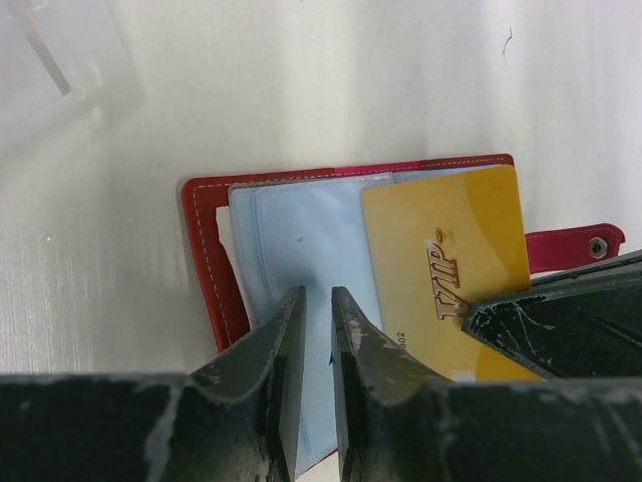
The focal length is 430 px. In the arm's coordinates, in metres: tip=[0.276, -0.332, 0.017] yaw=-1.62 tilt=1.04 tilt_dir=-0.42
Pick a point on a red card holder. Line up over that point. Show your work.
Red card holder: pixel (570, 248)
Spot straight below the gripper: (307, 295)
Offset right in the picture ≈ 0.117 m
Offset up in the picture ≈ 0.017 m
Picture right, in the arm's axes = (cos(yaw), sin(yaw)) = (cos(-1.62), sin(-1.62)) = (-0.049, -0.999)
Picture up, in the arm's axes = (-sin(yaw), cos(yaw)) = (0.999, -0.049)
Move = offset right · picture right + offset up · picture up = 0.117 · (-0.049, -0.999) + 0.017 · (0.999, -0.049) = (0.011, -0.118) m
Goal = tip + move = (0.276, -0.332) + (0.011, -0.118) = (0.287, -0.450) m
Distance to move = √(0.011² + (-0.118)²) = 0.119 m
Lined up before the move (within 0.02 m)? 0.119 ≥ 0.02, so no
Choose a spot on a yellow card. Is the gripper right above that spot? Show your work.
Yellow card: pixel (443, 221)
Spot straight below the gripper: (307, 295)
Offset right in the picture ≈ 0.037 m
Offset up in the picture ≈ 0.026 m
Picture right, in the arm's axes = (cos(yaw), sin(yaw)) = (cos(-1.62), sin(-1.62)) = (-0.049, -0.999)
Picture up, in the arm's axes = (-sin(yaw), cos(yaw)) = (0.999, -0.049)
Move = offset right · picture right + offset up · picture up = 0.037 · (-0.049, -0.999) + 0.026 · (0.999, -0.049) = (0.024, -0.038) m
Goal = tip + move = (0.276, -0.332) + (0.024, -0.038) = (0.300, -0.370) m
Distance to move = √(0.024² + (-0.038)²) = 0.045 m
Lined up (within 0.02 m)? 0.045 ≥ 0.02, so no
